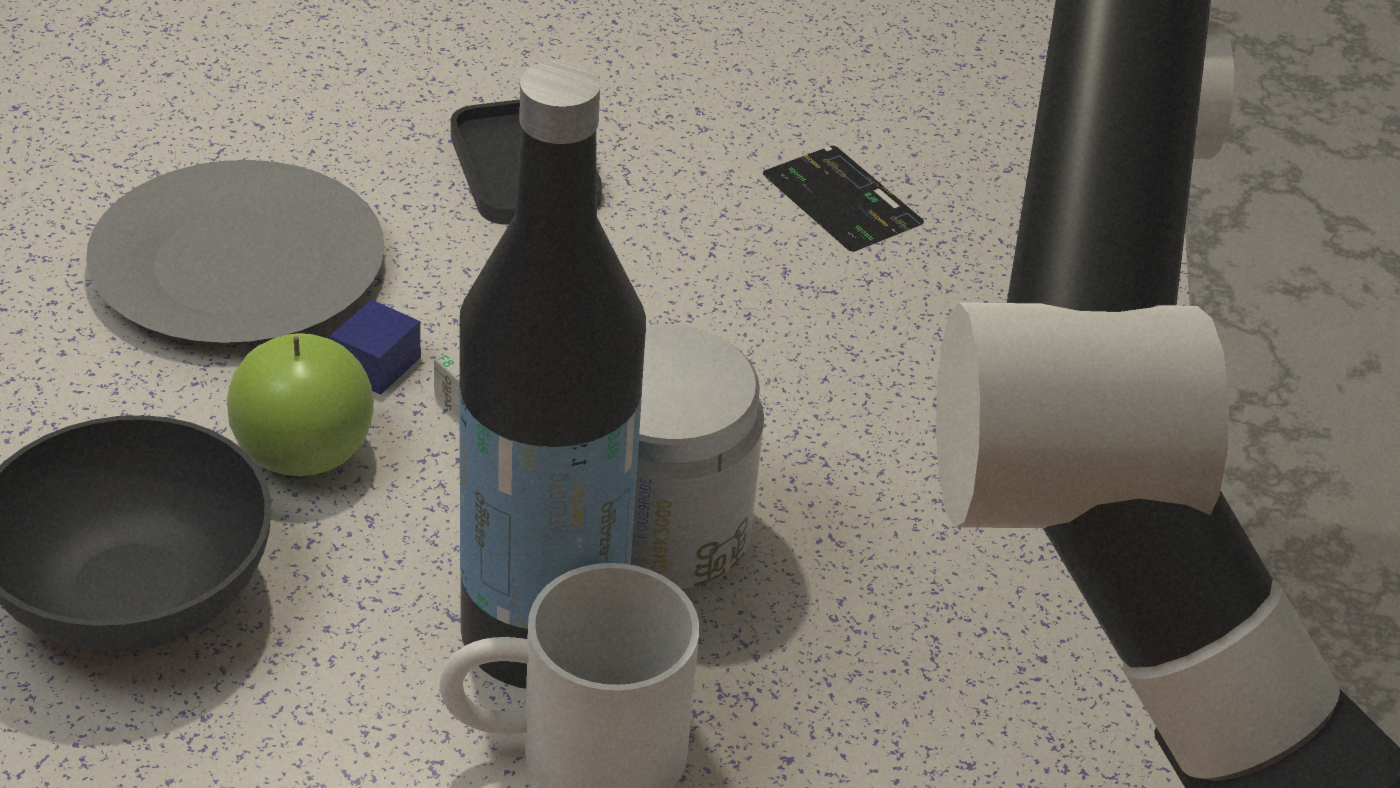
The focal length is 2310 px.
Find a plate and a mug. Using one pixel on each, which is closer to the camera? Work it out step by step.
Plate: at (235, 251), depth ≈ 124.6 cm
Mug: at (603, 646), depth ≈ 101.7 cm
Comparison: 101.7 < 124.6
Answer: mug
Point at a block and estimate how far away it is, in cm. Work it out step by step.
Position in the image: (381, 342)
Edge pixels: (357, 312), (407, 369)
Apparent size = √((407 − 357)² + (369 − 312)²) = 76 px
True size ≈ 3.8 cm
Distance = focal length × true size ÷ apparent size = 2310 × 3.8 ÷ 76 = 115.5 cm
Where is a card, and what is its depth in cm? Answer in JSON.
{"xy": [843, 198], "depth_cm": 132.2}
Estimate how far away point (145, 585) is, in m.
1.06
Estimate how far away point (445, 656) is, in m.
1.05
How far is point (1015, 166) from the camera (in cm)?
135.8
